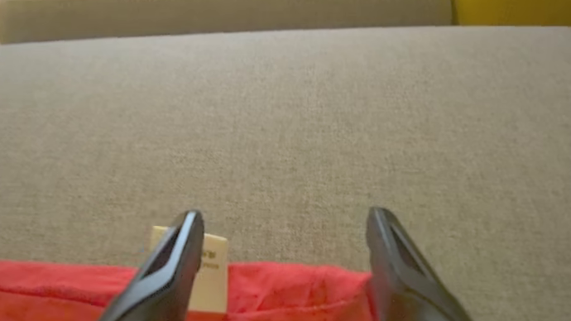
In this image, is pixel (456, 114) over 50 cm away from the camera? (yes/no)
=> no
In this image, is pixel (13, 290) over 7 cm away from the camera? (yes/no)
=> yes
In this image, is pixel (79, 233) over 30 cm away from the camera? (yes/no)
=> no
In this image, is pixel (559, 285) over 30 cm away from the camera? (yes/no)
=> no
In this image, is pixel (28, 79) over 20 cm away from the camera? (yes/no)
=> yes
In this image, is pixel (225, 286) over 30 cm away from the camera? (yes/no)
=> no
